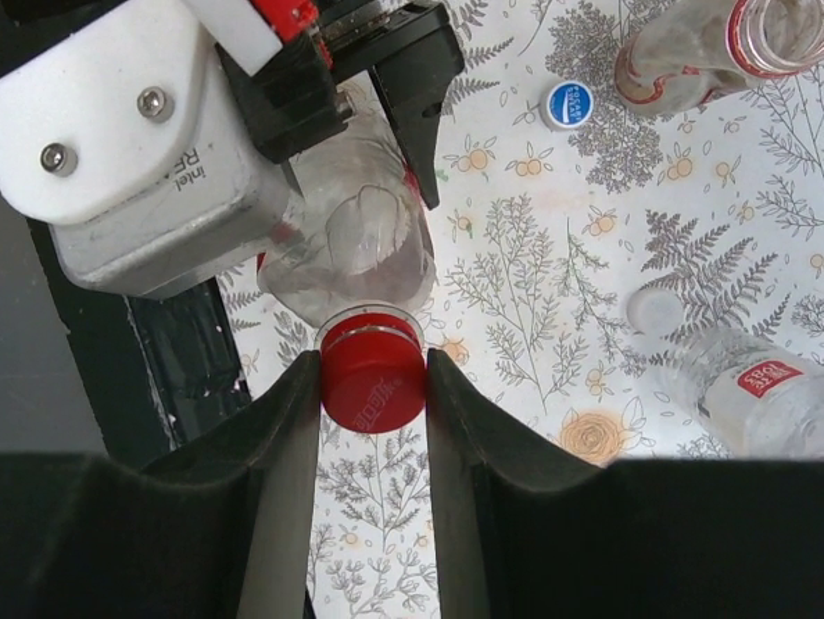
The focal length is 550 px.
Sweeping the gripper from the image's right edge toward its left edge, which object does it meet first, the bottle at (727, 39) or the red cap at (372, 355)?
The bottle

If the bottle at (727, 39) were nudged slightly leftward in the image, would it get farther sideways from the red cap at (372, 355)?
No

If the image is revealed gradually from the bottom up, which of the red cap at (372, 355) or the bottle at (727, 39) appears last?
The bottle

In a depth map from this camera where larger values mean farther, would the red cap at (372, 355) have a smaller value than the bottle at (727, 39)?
Yes

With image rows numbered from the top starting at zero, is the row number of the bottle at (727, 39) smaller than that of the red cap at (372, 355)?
Yes

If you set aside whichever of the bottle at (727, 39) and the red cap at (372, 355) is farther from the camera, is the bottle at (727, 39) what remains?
No

